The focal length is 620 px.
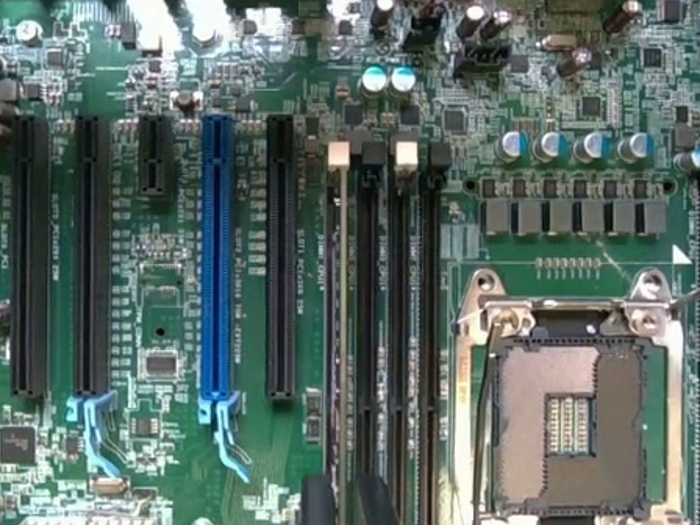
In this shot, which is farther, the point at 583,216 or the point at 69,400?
the point at 583,216

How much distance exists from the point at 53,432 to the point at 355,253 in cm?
11.6

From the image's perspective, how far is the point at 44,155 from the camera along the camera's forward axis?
193mm

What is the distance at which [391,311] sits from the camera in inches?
8.08

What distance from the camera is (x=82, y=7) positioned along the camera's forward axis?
198 mm

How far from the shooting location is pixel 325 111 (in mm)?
206

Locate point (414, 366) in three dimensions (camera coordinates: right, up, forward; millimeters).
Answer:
(21, -34, 206)

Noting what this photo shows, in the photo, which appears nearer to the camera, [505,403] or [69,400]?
[69,400]

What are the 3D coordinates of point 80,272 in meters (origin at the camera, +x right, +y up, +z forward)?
(-0.088, -0.003, 0.193)

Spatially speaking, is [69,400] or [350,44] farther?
[350,44]

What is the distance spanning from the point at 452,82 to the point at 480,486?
5.13 inches

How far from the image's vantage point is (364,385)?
0.204m

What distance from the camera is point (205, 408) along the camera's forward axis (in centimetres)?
18.7

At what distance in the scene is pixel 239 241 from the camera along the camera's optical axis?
0.202 m

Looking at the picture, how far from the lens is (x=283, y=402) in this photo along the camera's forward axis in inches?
7.99

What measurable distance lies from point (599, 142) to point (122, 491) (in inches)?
7.60

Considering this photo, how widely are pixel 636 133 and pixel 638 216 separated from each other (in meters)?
0.028
